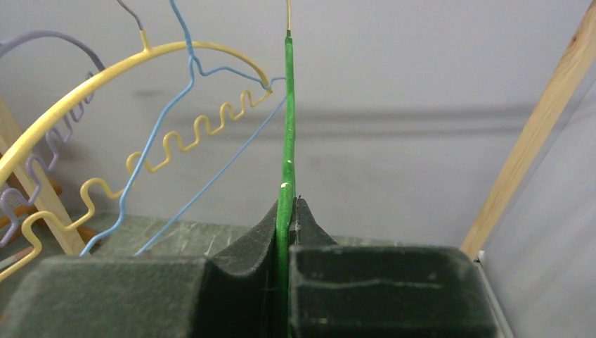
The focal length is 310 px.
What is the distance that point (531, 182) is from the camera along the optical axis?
0.603m

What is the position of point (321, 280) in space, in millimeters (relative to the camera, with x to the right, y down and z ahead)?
(2, 12, 32)

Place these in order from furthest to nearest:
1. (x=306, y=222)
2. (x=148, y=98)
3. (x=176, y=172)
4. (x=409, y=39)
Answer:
(x=176, y=172) > (x=148, y=98) > (x=409, y=39) > (x=306, y=222)

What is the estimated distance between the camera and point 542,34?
1.552 feet

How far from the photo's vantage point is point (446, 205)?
67.3cm

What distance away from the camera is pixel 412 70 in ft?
1.707

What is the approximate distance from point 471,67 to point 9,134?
2.118 ft

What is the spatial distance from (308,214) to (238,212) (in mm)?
637

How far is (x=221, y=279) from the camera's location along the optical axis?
0.133 feet

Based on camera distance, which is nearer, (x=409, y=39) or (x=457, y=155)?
(x=409, y=39)

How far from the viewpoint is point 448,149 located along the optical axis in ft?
1.956

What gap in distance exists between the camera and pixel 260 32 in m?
0.509

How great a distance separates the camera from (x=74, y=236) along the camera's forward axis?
1.437ft

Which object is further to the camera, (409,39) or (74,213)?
(74,213)

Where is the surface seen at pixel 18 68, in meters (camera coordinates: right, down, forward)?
(-0.537, -0.186, 0.568)

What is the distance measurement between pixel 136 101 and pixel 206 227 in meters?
0.324

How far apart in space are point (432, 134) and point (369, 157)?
12.7 cm

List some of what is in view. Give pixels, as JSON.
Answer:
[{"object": "bare green hanger", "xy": [290, 106]}]
